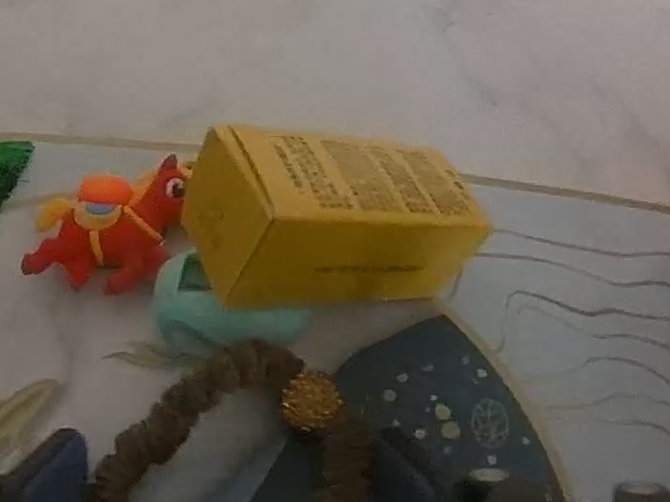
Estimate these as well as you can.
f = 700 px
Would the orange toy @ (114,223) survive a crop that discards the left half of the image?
no

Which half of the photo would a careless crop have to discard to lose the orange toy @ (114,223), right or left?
left

